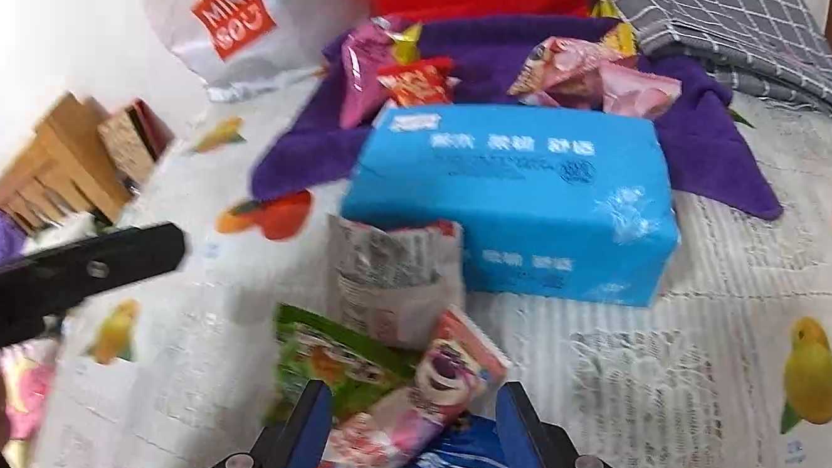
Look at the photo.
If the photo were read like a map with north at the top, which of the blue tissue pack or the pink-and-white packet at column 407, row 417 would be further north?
The blue tissue pack.

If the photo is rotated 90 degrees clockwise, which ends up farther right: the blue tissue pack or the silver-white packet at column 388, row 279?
The blue tissue pack.

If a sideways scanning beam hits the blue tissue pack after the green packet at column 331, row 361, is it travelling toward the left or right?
Right.

